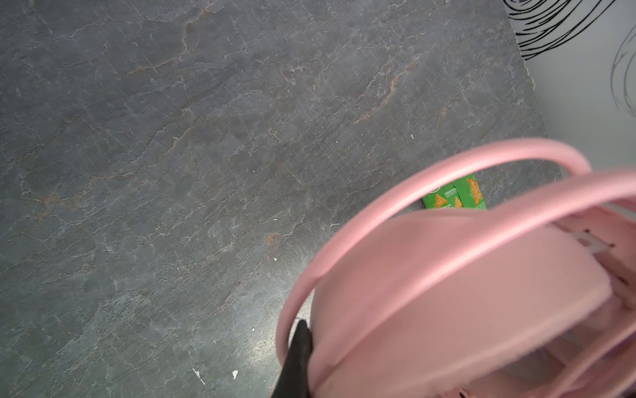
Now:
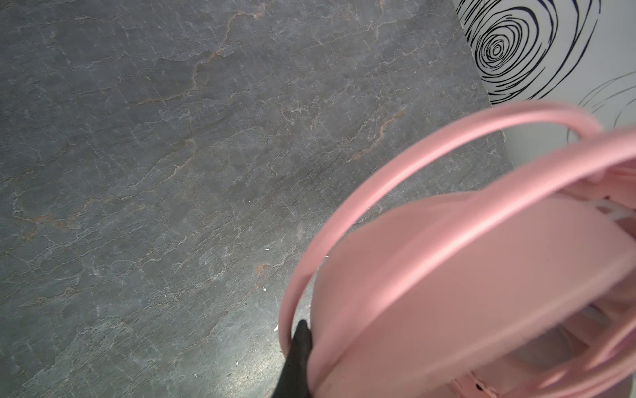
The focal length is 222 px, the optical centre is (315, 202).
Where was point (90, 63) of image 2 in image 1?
[73, 31]
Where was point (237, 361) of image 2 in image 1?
[253, 328]
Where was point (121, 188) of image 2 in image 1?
[123, 164]
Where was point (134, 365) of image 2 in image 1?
[156, 333]
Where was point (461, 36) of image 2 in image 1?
out of view
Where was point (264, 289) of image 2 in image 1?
[275, 258]
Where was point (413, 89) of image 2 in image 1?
[428, 34]
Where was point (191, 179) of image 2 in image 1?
[191, 151]
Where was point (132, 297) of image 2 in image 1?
[146, 271]
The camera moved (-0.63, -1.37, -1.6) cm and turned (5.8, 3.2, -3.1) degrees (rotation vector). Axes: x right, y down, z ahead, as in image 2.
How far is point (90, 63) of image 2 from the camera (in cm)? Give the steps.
In image 1: (73, 31)
Lens distortion: small, but non-square pixels can throw off triangulation
Depth ≈ 28.9 cm
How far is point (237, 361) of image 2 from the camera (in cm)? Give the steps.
In image 1: (253, 328)
Lens distortion: small, but non-square pixels can throw off triangulation
Depth ≈ 29.9 cm
